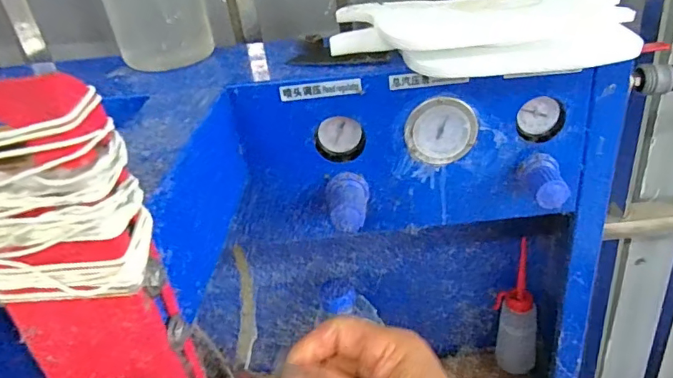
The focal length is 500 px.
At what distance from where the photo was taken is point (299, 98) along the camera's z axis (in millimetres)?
380

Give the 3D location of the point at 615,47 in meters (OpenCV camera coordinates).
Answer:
(0.202, -0.103, 0.335)

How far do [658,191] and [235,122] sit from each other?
0.540 meters

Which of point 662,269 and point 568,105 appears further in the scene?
point 662,269

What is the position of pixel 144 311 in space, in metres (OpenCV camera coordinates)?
(-0.083, 0.053, 0.231)

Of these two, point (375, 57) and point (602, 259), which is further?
point (602, 259)

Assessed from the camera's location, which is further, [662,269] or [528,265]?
[662,269]

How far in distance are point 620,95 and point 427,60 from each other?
0.531ft

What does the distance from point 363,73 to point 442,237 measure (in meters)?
0.279

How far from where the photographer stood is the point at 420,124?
0.386 meters

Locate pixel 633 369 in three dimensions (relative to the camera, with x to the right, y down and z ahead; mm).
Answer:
(466, 283, 746)

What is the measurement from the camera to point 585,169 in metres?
0.408

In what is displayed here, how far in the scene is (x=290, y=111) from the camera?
386 millimetres

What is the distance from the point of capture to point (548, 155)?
397mm

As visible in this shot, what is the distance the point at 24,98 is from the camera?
0.183 metres

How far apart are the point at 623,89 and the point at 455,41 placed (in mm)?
145

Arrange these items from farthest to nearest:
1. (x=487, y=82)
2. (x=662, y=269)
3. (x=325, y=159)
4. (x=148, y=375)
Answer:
(x=662, y=269) > (x=325, y=159) > (x=487, y=82) > (x=148, y=375)

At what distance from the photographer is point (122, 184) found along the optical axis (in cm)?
21.5

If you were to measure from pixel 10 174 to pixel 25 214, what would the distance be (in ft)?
0.058

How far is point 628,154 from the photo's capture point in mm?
533

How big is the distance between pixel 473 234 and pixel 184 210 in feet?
1.273

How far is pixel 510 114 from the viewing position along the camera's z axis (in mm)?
383

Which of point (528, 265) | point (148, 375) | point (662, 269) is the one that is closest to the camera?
point (148, 375)
